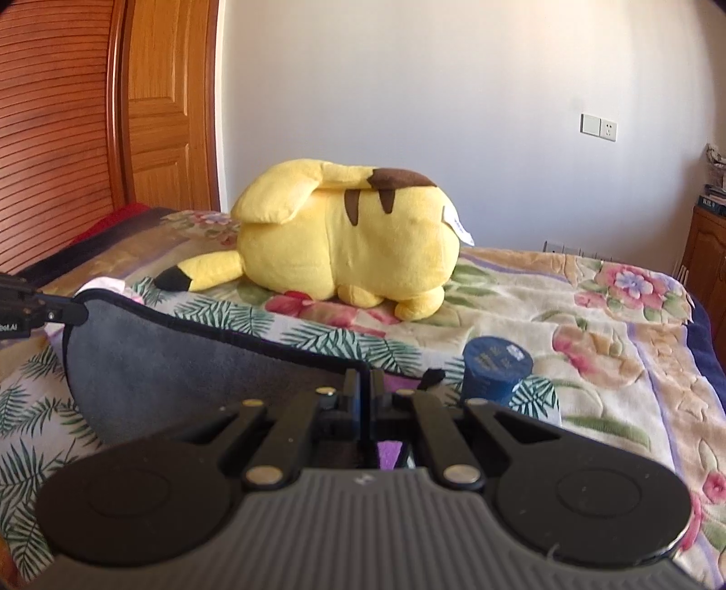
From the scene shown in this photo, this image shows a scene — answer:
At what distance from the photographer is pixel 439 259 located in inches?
17.77

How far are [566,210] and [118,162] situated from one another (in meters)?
1.570

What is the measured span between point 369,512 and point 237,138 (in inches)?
73.83

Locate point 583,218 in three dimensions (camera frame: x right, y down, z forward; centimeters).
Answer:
(90.4, -32.8, 115.1)

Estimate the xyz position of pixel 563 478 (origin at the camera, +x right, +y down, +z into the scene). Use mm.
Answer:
(38, 34, 49)

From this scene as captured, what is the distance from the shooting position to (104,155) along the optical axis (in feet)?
2.059

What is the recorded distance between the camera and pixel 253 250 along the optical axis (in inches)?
19.85

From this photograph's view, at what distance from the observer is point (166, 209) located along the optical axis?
0.841m

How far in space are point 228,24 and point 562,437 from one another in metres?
2.073

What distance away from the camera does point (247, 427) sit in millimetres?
73

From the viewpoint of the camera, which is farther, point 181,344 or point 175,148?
point 175,148

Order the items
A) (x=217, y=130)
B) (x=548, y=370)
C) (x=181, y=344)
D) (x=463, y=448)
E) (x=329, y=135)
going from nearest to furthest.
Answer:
(x=463, y=448) < (x=181, y=344) < (x=548, y=370) < (x=329, y=135) < (x=217, y=130)

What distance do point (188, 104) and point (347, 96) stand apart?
81.5 centimetres

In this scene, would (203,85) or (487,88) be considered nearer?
(487,88)

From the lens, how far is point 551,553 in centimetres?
3.3

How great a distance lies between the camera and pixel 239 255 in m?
0.518

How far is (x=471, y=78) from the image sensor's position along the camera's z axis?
42.43 inches

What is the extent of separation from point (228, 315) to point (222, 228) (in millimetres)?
449

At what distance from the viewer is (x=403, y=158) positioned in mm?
1334

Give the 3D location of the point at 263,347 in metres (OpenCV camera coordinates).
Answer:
(-0.050, 0.024, 0.160)

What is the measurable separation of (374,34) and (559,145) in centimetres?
89.5

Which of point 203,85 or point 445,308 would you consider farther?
point 203,85

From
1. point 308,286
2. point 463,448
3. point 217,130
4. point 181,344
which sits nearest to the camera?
point 463,448
